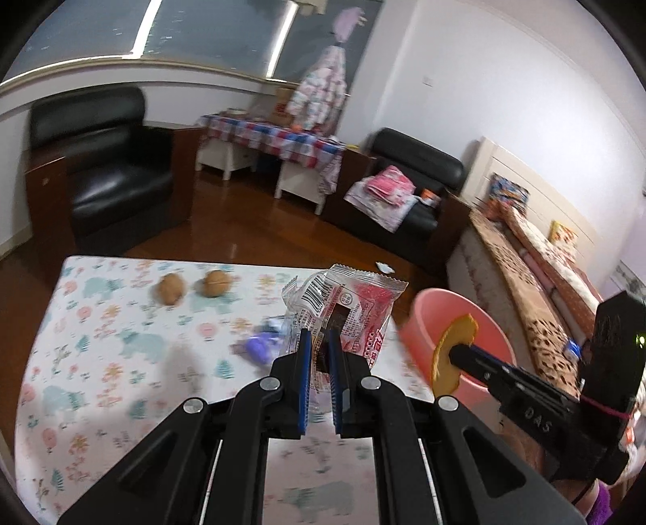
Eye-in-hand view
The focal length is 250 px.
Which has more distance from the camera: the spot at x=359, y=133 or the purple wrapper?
The spot at x=359, y=133
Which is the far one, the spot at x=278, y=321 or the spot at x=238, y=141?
The spot at x=238, y=141
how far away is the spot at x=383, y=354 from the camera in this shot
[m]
Approximately 0.314 m
